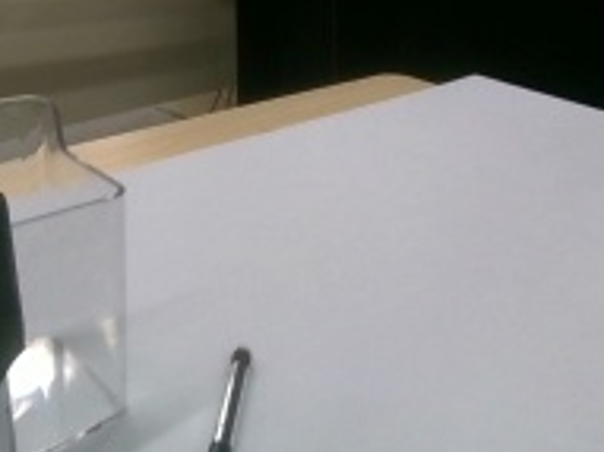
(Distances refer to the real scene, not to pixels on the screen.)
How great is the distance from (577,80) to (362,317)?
116.1 centimetres

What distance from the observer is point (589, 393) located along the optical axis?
282 mm

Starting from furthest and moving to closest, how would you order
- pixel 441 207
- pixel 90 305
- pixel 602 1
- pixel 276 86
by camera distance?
pixel 276 86, pixel 602 1, pixel 441 207, pixel 90 305

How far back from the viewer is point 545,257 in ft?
1.227

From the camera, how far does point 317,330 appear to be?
300mm

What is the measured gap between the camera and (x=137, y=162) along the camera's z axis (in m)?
0.493

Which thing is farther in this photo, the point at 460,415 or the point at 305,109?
the point at 305,109

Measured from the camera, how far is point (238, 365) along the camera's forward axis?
0.267 m

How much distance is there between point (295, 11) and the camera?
1.535m

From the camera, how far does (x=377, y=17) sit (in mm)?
1632

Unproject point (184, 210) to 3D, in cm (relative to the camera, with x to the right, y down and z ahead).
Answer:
(-6.6, -0.9, 38.4)

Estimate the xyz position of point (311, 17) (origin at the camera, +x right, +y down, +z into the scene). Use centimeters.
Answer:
(2.2, -48.7, 156.7)

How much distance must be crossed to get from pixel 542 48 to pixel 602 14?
13.7 centimetres

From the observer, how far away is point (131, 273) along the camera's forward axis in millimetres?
324

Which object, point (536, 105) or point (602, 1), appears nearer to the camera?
point (536, 105)

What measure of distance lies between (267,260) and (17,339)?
0.259 metres

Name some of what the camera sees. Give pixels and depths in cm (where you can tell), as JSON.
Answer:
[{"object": "clear box", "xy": [74, 279]}, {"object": "pen", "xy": [216, 447], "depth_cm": 23.0}]

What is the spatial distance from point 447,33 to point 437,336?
1.322 m
